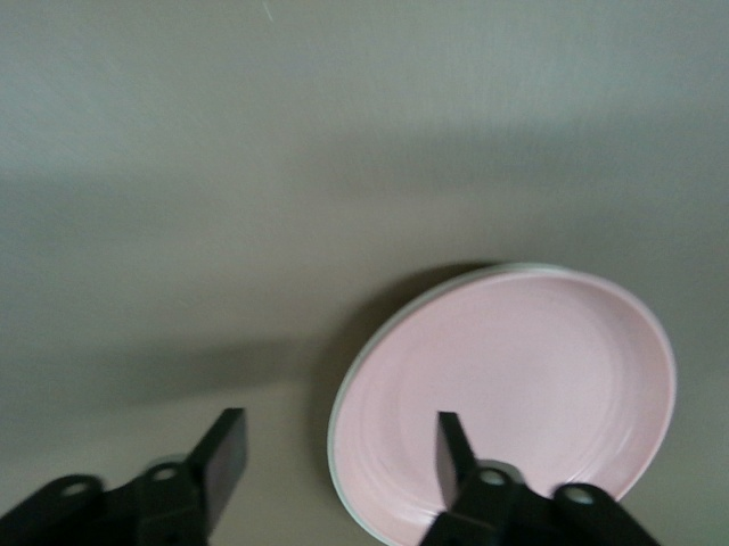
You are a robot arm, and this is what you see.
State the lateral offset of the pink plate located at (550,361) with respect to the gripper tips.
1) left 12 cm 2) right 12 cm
2
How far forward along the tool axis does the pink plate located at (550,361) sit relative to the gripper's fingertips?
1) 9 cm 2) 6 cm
1
